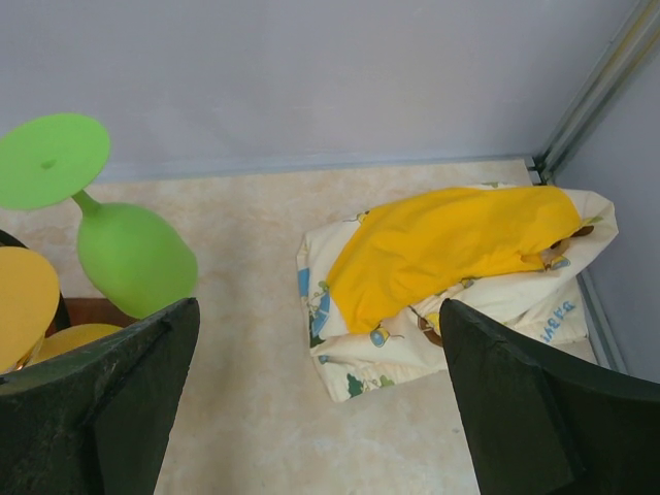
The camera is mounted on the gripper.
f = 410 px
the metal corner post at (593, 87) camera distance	48.0 cm
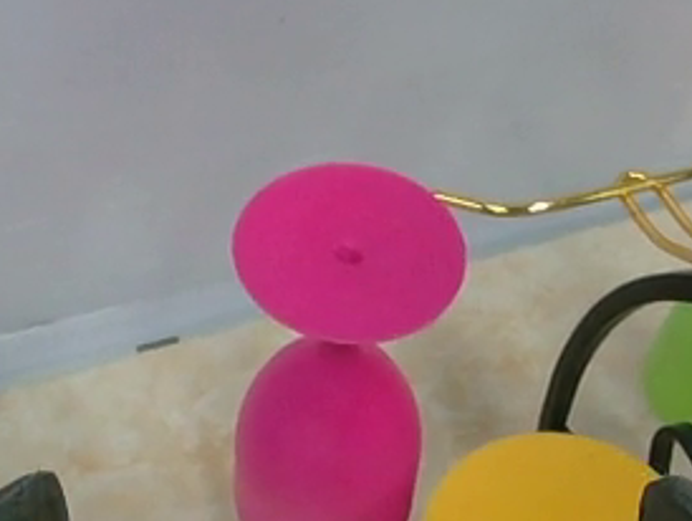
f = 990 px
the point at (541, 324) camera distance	64.5 cm
